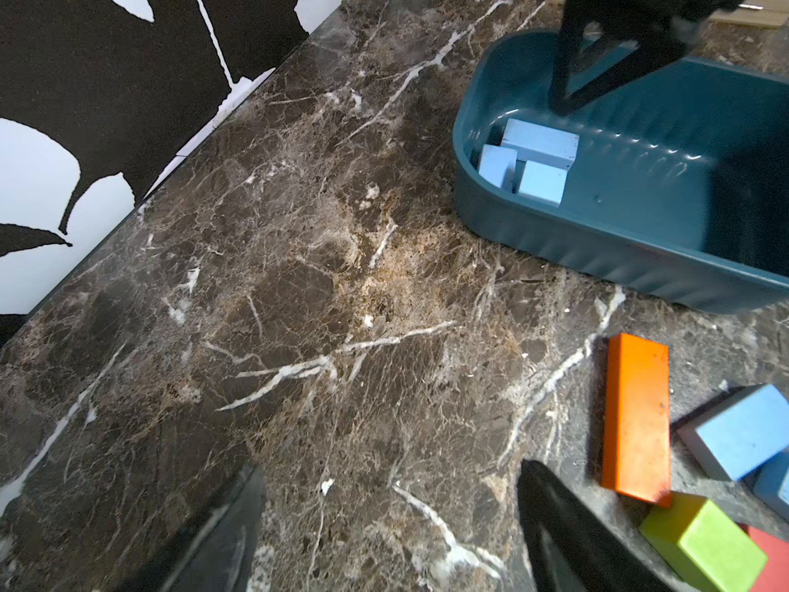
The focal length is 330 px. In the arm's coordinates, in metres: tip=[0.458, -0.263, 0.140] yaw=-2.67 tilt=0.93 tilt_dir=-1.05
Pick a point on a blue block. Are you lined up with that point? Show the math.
Blue block: pixel (753, 426)
Where the gripper would land if it went straight down: (398, 468)
Error right in the picture ≈ 0.209 m
Error up in the picture ≈ 0.020 m
Picture right, in the arm's axes = (cos(yaw), sin(yaw)) = (cos(-2.67), sin(-2.67)) = (-0.891, -0.454)
Picture up, in the arm's axes = (-sin(yaw), cos(yaw)) = (0.454, -0.891)
Move = error right × picture right + error up × picture up = 0.209 × (-0.891, -0.454) + 0.020 × (0.454, -0.891) = (-0.177, -0.113) m
Target = tip + move = (0.458, -0.263) + (-0.177, -0.113) = (0.281, -0.376) m
Length of the move = √((-0.177)² + (-0.113)²) = 0.210 m
Lined up (within 0.02 m)? 0.210 ≥ 0.02, so no
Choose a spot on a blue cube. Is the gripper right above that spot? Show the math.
Blue cube: pixel (543, 144)
Where the gripper would land if it went straight down: (398, 468)
Error right in the picture ≈ 0.125 m
Error up in the picture ≈ 0.224 m
Picture right, in the arm's axes = (cos(yaw), sin(yaw)) = (cos(-2.67), sin(-2.67)) = (-0.891, -0.454)
Picture up, in the arm's axes = (-sin(yaw), cos(yaw)) = (0.454, -0.891)
Move = error right × picture right + error up × picture up = 0.125 × (-0.891, -0.454) + 0.224 × (0.454, -0.891) = (-0.010, -0.256) m
Target = tip + move = (0.458, -0.263) + (-0.010, -0.256) = (0.448, -0.519) m
Length of the move = √((-0.010)² + (-0.256)²) = 0.256 m
Lined up (within 0.02 m)? 0.256 ≥ 0.02, so no
